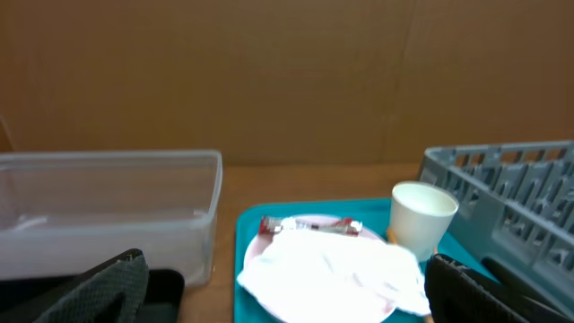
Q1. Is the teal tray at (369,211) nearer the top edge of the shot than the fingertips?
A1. Yep.

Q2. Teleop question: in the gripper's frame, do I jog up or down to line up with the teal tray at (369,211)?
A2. Shift down.

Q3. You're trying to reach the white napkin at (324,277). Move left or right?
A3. Right, no doubt.

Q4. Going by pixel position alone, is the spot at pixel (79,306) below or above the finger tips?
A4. The spot at pixel (79,306) appears below the finger tips in the frame.

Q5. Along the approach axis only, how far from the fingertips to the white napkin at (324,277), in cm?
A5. It's 15.5 cm.

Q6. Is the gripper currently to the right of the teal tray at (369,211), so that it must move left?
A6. Nope

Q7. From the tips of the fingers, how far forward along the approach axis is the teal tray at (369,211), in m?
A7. Around 0.331 m forward.

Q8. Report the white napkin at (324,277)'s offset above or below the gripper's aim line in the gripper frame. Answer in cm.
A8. Move the gripper 17.6 cm down.

